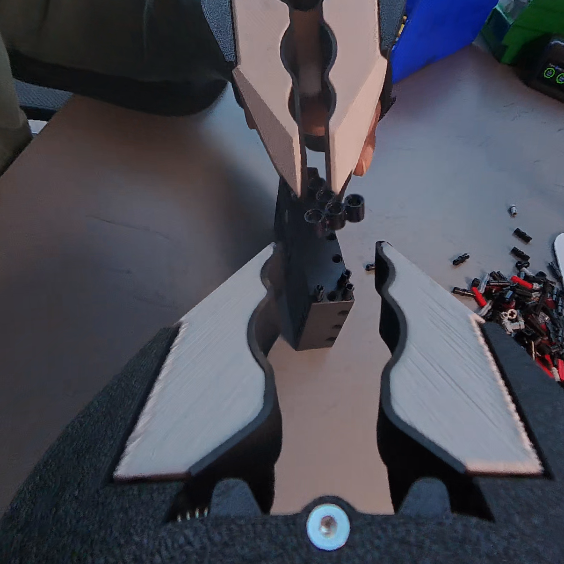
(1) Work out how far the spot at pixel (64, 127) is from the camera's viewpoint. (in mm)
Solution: 328 mm.
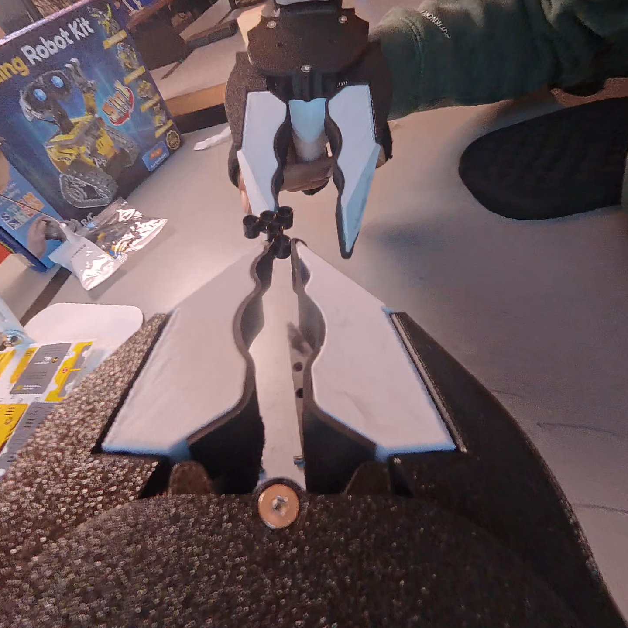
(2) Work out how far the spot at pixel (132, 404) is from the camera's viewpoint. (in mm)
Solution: 71 mm.
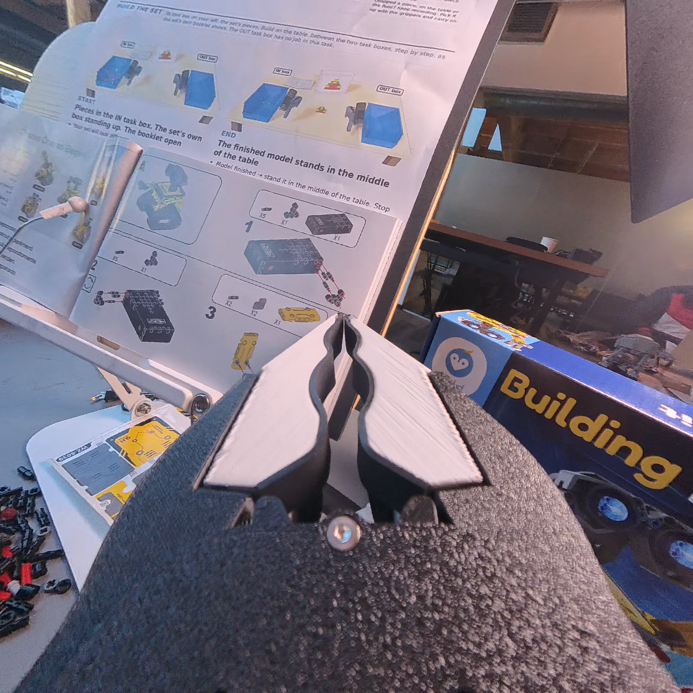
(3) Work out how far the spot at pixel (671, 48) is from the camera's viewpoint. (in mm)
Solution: 186 mm.
